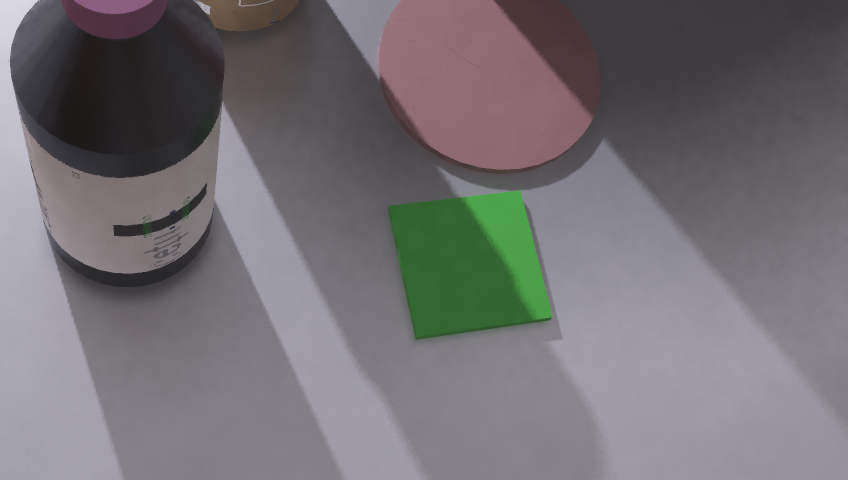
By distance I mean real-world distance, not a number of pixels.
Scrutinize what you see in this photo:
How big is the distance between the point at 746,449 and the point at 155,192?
25.8 centimetres

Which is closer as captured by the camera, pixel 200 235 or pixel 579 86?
pixel 200 235

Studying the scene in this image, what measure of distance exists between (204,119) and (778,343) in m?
0.27

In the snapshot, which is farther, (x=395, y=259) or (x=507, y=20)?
(x=507, y=20)

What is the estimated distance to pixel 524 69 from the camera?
0.56 metres

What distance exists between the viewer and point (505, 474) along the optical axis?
0.49m

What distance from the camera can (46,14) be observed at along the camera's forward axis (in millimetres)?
374

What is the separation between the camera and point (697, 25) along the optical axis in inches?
23.08

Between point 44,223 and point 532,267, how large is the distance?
194mm

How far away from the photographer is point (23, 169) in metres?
0.50

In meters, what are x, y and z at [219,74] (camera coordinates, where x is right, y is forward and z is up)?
(-0.064, 0.398, 0.052)

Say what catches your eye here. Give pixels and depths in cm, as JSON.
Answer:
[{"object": "tile", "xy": [468, 264], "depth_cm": 51.4}]

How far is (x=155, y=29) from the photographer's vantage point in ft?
1.20

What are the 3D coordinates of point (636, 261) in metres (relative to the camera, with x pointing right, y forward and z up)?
(0.090, 0.533, -0.009)

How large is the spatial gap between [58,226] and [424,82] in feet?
0.56

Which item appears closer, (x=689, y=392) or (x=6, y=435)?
(x=6, y=435)

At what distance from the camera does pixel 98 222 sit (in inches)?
16.99

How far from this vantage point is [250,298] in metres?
0.49
